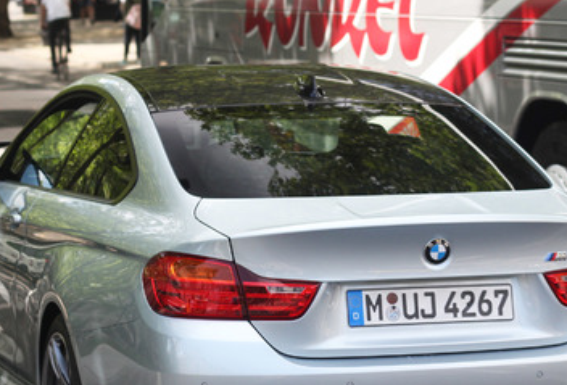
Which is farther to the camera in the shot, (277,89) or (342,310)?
(277,89)

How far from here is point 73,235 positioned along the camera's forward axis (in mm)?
5739

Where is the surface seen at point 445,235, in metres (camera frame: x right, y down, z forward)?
(0.46, 0.12, 5.05)

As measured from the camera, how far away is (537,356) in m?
5.10

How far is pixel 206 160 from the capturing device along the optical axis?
5541 mm

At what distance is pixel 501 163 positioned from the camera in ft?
19.0

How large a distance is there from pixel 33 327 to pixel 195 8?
10.7m

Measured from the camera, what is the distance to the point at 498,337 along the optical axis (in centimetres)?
509

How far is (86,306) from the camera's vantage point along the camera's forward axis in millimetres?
5429

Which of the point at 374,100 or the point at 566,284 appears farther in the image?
the point at 374,100

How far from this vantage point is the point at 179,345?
4954 millimetres

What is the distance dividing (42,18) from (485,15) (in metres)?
31.9

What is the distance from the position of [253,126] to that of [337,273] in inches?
37.4

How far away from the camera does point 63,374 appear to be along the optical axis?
18.7 feet

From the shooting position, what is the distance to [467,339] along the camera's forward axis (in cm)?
506

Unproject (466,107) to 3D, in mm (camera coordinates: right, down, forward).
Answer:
(645, -302, 6310)

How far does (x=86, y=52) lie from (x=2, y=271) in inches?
1380

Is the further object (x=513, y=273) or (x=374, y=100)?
(x=374, y=100)

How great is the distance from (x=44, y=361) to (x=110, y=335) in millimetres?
700

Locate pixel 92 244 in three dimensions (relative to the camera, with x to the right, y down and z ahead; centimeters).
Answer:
(-59, 16, 556)

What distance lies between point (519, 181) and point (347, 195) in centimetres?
64
